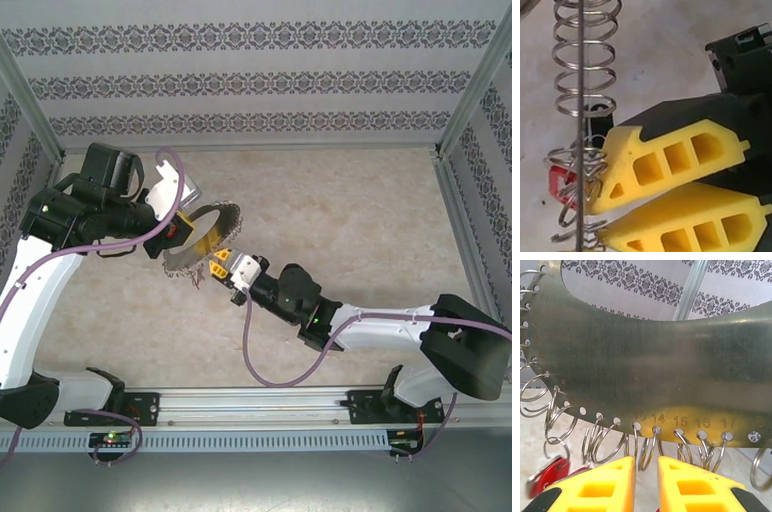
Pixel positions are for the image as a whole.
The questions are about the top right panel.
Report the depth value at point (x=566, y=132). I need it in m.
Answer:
0.446 meters.
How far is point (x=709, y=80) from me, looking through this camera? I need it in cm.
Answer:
49.3 centimeters.
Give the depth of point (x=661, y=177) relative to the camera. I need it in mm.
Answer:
183 millimeters.
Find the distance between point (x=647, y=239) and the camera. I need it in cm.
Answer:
18.5 centimeters.
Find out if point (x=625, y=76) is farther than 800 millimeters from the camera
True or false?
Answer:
False.
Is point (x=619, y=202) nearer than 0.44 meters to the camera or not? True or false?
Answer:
True.
